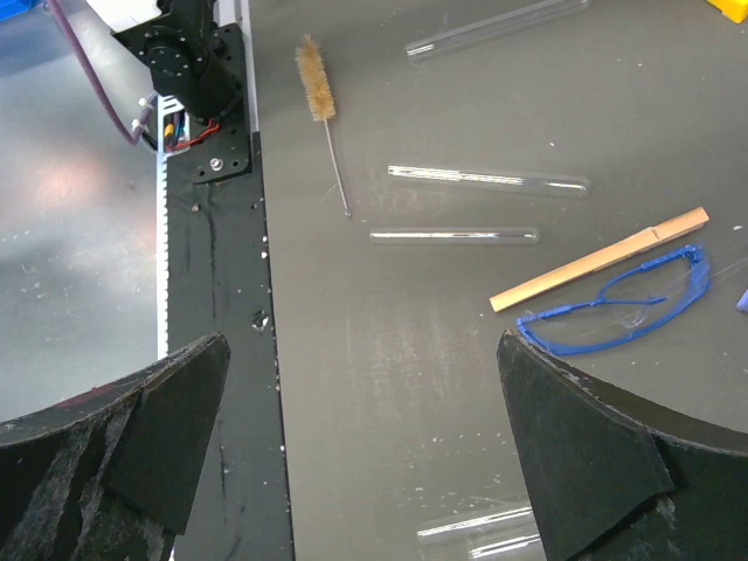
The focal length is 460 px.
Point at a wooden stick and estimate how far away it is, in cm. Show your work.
Location: (600, 258)
Endpoints: (491, 306), (706, 214)
Span in the image = √((706 − 491)² + (306 − 214)²) = 234 px
Physical span ≈ 17.9 cm
Distance = focal length × physical span / span in the image = 460 × 17.9 / 234 = 35.2 cm
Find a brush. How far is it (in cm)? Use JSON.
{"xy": [317, 78], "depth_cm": 47.6}
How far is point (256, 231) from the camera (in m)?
0.468
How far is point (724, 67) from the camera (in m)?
0.391
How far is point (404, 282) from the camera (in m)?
0.418
